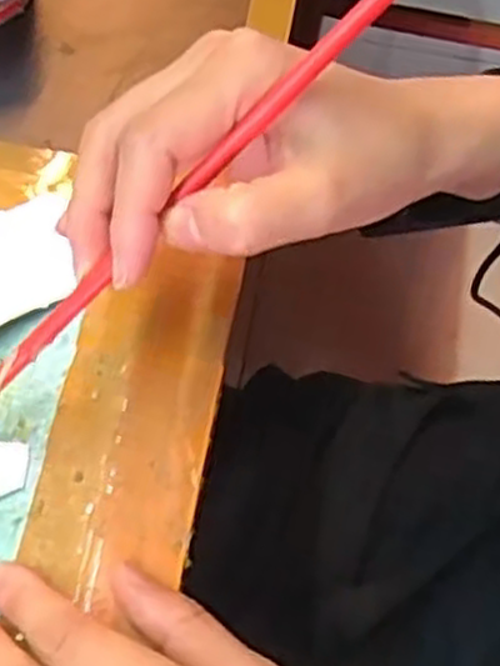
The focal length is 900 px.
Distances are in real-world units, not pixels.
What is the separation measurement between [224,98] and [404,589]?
0.293 meters

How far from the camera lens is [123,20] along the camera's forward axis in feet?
1.277

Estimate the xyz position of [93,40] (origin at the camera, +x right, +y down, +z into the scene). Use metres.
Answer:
(-0.069, -0.128, 0.382)

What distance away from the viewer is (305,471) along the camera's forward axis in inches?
19.49

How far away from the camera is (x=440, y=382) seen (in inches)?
24.70

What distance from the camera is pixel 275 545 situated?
472 millimetres

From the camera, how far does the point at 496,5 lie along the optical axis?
1.582 m

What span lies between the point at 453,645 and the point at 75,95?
0.983 ft

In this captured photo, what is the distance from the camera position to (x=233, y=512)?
479 mm

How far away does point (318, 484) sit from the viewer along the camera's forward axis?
492mm

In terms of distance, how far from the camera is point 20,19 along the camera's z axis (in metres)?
0.392

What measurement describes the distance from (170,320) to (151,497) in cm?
6.4

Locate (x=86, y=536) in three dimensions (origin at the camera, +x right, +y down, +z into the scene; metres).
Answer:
(-0.054, 0.066, 0.304)

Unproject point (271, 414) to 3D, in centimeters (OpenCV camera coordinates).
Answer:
(1.2, 4.5, 52.1)

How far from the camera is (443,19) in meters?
1.227

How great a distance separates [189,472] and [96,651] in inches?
2.76
